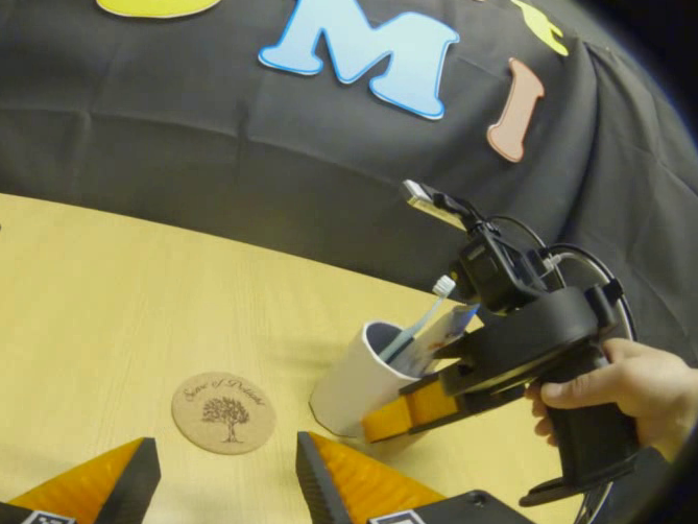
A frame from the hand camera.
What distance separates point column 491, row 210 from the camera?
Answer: 91.6 centimetres
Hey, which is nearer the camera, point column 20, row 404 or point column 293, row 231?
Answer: point column 20, row 404
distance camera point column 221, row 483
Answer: 19.9 centimetres
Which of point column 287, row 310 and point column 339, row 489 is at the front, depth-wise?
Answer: point column 339, row 489
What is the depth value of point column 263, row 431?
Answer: 26.9 centimetres
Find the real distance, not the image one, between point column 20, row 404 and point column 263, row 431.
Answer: 23.0 centimetres
